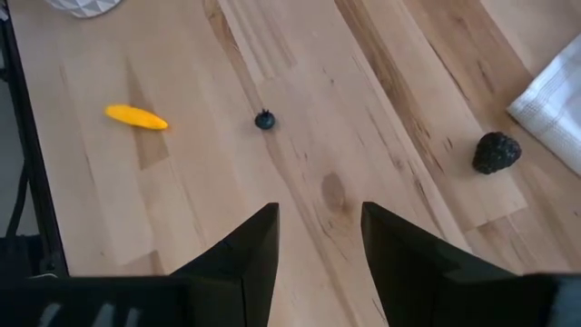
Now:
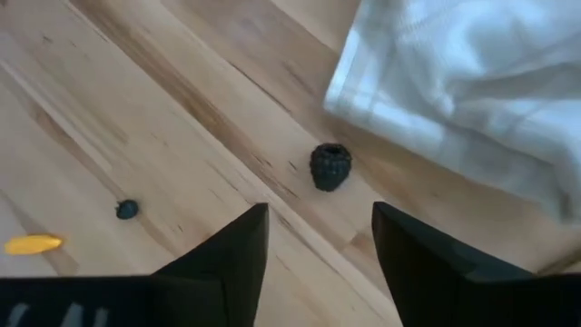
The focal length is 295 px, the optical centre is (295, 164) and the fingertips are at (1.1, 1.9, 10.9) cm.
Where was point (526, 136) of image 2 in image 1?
out of view
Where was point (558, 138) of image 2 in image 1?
out of view
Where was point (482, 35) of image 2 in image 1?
out of view
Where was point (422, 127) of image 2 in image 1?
out of view
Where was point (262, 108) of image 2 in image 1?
[442, 87]
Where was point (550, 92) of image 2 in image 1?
out of view
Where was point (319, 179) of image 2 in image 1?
[480, 159]
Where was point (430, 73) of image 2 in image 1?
out of view
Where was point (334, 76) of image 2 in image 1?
[533, 84]
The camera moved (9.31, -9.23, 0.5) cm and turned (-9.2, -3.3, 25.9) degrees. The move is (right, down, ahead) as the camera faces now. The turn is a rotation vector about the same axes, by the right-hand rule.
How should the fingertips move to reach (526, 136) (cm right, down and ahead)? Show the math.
In image 1: out of view, so can't triangulate
Depth by eye ≈ 11.3 cm
Right of the camera ≈ 9.0 cm
Down from the camera ≈ -1.1 cm
From the fingertips = (right, down, depth) - fingertips = (9.0, -1.1, 11.3) - (1.1, 1.9, 10.9) = (7.9, -3.0, 0.4) cm
Between the fingers? no
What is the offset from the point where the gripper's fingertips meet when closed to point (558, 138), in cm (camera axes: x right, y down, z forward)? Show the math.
In image 1: out of view, so can't triangulate
Depth by eye ≈ 10.4 cm
Right of the camera = (x - centre x) × depth / focal length = (558 - 295) × 10.4 / 295 = 9.3 cm
Down from the camera = (y - centre y) × depth / focal length = (138 - 164) × 10.4 / 295 = -0.9 cm
From the fingertips = (right, down, depth) - fingertips = (9.3, -0.9, 10.4) - (1.1, 1.9, 10.9) = (8.2, -2.8, -0.5) cm
Between the fingers? no
